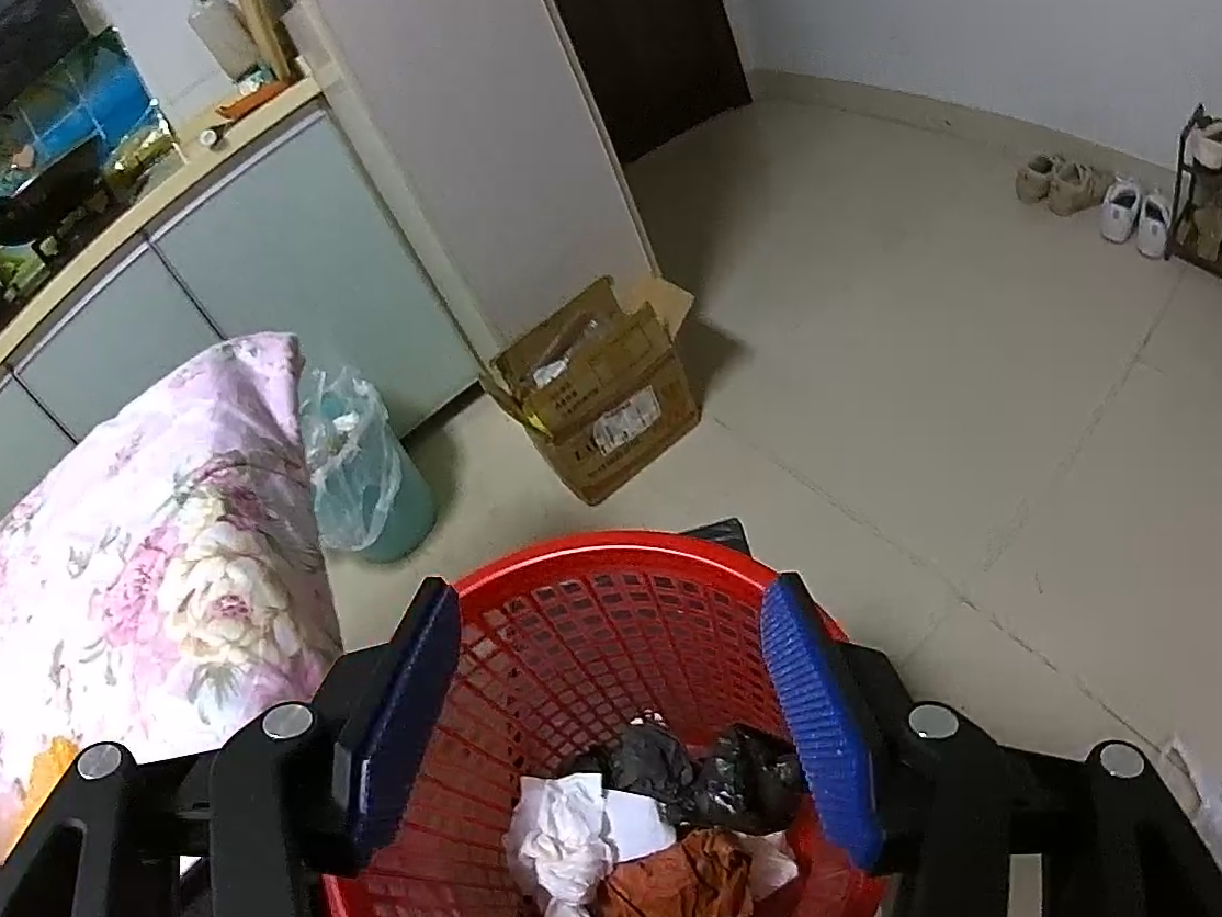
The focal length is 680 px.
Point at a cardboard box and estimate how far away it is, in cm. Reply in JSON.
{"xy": [596, 383], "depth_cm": 102.9}
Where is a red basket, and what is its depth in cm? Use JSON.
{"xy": [590, 630], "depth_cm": 28.2}
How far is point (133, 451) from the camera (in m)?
0.435
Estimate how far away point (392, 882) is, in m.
0.208
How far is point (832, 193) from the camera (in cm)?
155.4
